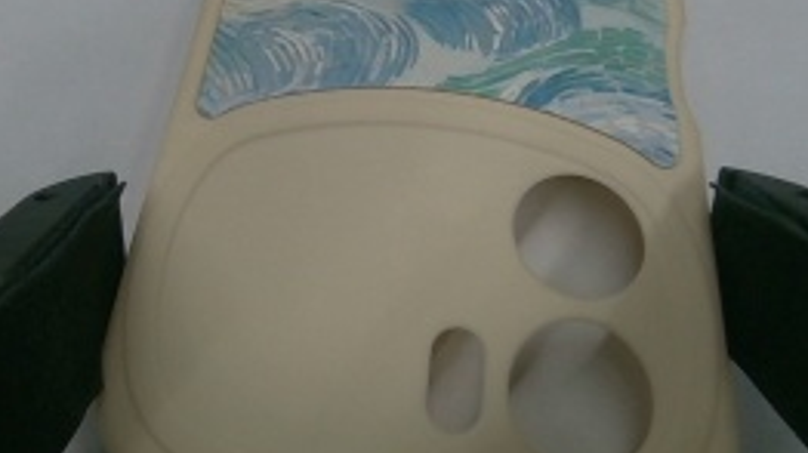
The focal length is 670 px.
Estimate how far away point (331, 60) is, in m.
0.097
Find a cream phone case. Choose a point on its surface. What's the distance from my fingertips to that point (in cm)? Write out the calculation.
Where the fingertips would meet: at (397, 206), depth: about 11.4 cm
Cream phone case: at (414, 355), depth: about 7.9 cm
Forward = object depth - fingertip depth = 7.9 - 11.4 = -3.5 cm
Right of the fingertips: about -0.1 cm
Down from the fingertips: about 1.6 cm
Straight-line distance = sqrt(forward^2 + right^2 + down^2) = sqrt((-3.5)^2 + (-0.1)^2 + 1.6^2) = 3.8 cm
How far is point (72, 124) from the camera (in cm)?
11.7
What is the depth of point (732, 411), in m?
0.079
